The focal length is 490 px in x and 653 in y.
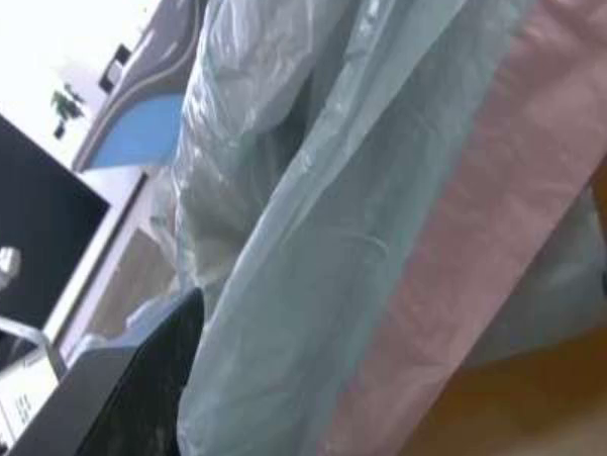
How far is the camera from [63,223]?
4979 millimetres

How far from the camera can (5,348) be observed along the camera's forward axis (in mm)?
2309

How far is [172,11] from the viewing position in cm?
480.3

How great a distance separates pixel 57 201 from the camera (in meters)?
4.985

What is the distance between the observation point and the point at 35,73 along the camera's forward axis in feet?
16.241

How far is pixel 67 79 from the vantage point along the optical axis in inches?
198.38

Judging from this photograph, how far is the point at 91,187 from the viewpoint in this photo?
201.87 inches
